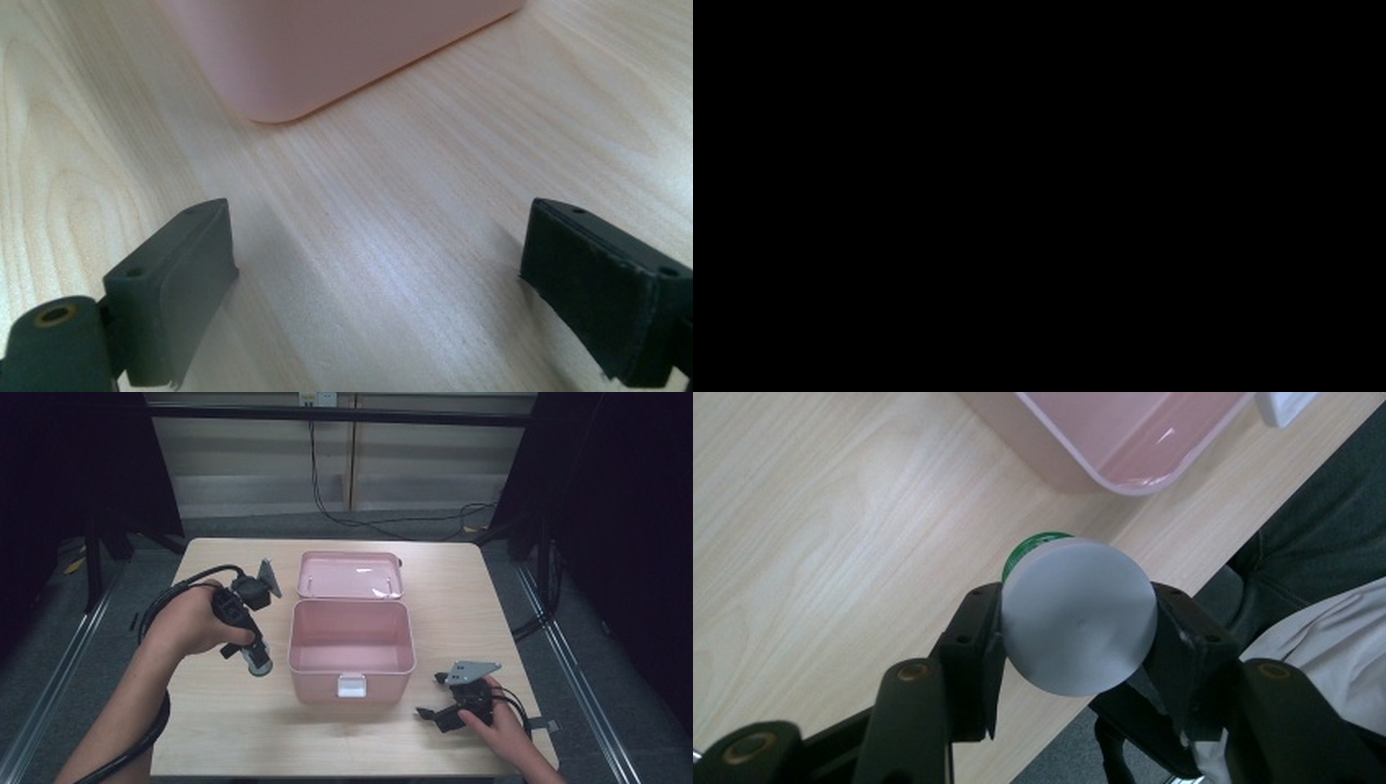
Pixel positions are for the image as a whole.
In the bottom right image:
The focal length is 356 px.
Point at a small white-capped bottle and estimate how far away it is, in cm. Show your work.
Position in the image: (1078, 613)
Edges: (1078, 538), (1078, 696)
Size in the image = 696 - 538 = 158 px
Actual size: about 4.1 cm
Distance = focal length * actual size / size in the image = 356 * 4.1 / 158 = 9.2 cm
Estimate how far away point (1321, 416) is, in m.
0.28
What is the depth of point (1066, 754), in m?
1.14
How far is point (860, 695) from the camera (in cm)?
27.7
